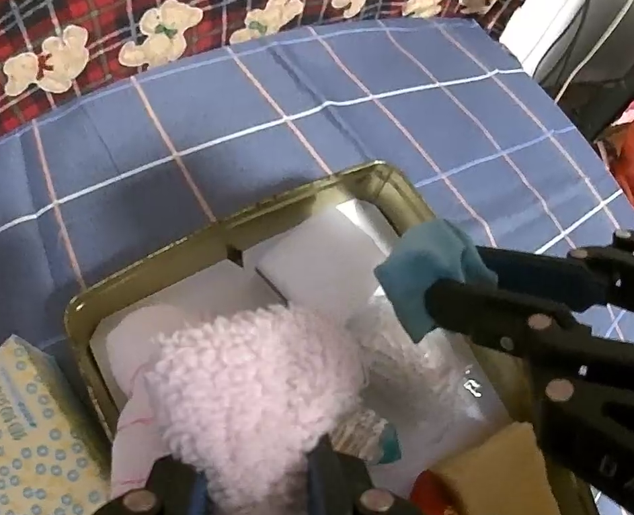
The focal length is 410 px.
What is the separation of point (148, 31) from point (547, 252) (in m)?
0.371

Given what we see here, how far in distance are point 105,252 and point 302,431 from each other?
19.2 cm

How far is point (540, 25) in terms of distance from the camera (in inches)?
23.66

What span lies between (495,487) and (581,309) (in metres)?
0.105

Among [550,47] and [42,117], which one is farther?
[550,47]

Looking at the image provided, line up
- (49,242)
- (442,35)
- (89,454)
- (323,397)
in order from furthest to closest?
(442,35), (49,242), (89,454), (323,397)

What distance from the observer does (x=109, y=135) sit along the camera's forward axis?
268 mm

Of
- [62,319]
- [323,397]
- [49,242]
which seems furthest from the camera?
[49,242]

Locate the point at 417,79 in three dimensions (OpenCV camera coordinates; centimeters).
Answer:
(10.1, -17.5, 36.8)

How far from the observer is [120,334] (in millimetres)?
154

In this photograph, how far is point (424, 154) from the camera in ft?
1.049

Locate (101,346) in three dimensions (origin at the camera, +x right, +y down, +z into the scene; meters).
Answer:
(-0.112, 0.045, 0.188)

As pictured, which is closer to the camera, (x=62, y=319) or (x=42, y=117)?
(x=62, y=319)

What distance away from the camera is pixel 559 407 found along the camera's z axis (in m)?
0.075

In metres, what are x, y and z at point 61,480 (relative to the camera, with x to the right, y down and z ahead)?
(-0.100, 0.087, 0.121)

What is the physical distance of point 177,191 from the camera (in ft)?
0.843

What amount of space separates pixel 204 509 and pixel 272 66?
34.3 cm

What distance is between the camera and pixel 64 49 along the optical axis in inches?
9.52

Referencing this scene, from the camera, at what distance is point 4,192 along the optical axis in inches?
9.07

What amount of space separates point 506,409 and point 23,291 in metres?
0.310

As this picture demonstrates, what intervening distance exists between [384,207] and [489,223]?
101mm

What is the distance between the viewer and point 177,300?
21.1 centimetres

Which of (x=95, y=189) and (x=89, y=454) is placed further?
(x=95, y=189)
